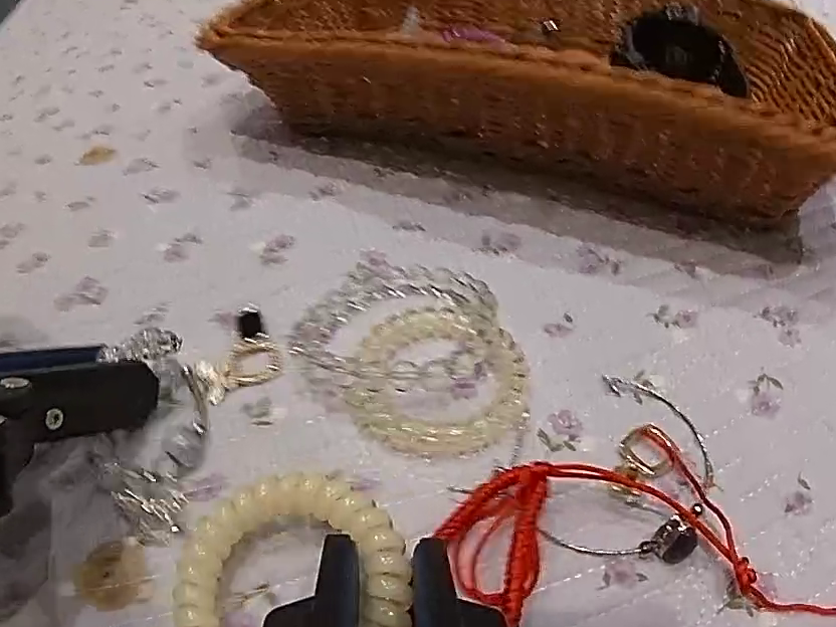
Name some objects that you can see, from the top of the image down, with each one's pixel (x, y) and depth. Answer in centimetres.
- black hair clip: [673, 41]; 23.0 cm
- gold ring: [265, 347]; 18.6 cm
- silver bangle bracelet: [674, 540]; 13.4 cm

